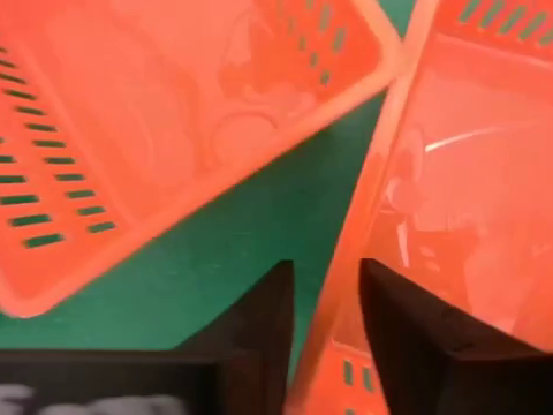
the spot at pixel (120, 286) z-depth = 150 mm
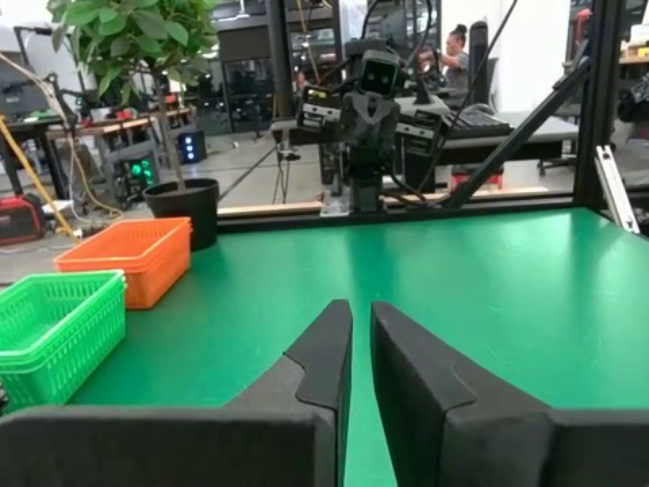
the spot at pixel (356, 292) z-depth = 529 mm
